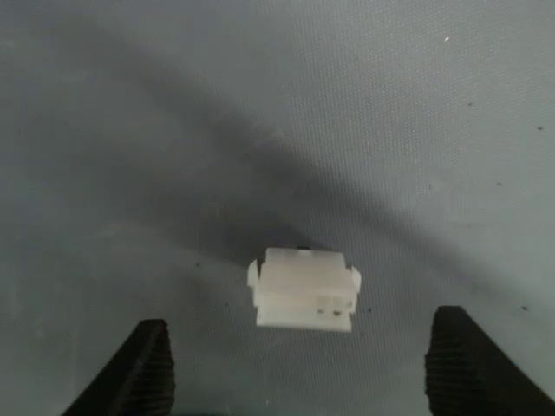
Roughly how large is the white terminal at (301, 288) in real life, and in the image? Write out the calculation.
Actual size ≈ 3.0 cm
Edges: (248, 285), (359, 293)
Size in pixels = √((359 - 248)² + (293 - 285)²) = 111 px
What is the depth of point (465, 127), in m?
0.138
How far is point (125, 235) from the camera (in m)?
0.151
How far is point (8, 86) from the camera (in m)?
0.138
